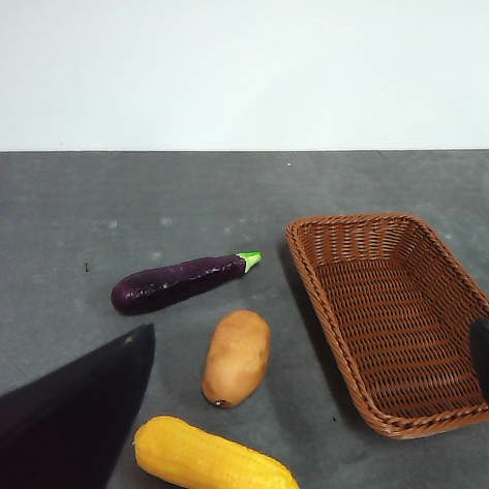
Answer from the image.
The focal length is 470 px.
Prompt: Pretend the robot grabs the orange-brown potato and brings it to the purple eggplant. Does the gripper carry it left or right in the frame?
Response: left

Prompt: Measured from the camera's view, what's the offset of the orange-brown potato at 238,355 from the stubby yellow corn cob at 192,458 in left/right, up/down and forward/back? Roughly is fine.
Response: right: 2cm, up: 6cm and forward: 6cm

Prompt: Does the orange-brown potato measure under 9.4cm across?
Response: yes

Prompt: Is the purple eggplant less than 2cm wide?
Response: no

